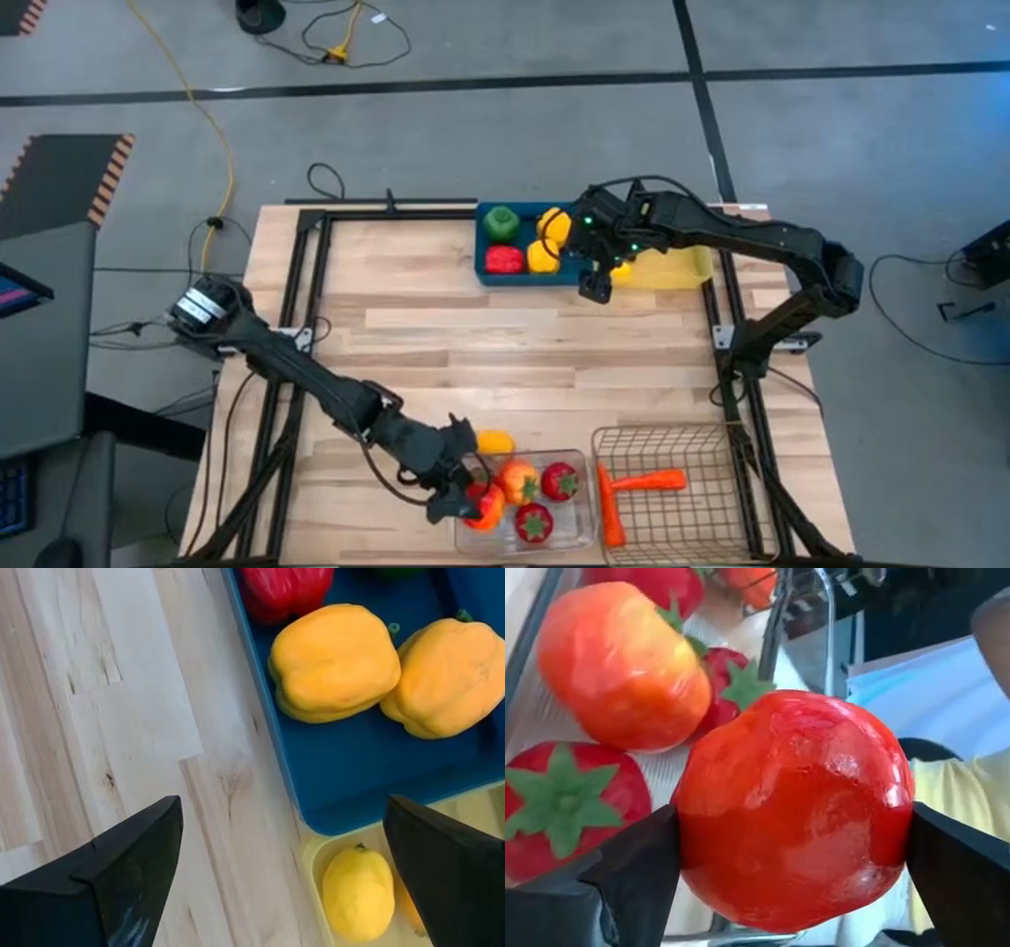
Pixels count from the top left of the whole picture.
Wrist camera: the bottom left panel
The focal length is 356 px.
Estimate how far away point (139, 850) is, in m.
0.076
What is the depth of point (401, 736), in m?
0.290
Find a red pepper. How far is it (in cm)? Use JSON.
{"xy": [281, 580], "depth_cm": 22.4}
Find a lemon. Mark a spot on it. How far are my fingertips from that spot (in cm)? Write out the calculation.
Where the fingertips would meet: at (286, 814), depth ≈ 10.9 cm
Lemon: at (356, 895), depth ≈ 23.6 cm
Ahead = object depth − fingertip depth = 23.6 − 10.9 = 12.7 cm
Right of the fingertips ≈ 5.9 cm
Down from the fingertips ≈ 7.6 cm
Distance = √(ahead² + right² + down²) = √(12.7² + 5.9² + 7.6²) = 15.9 cm
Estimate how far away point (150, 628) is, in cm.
27.4
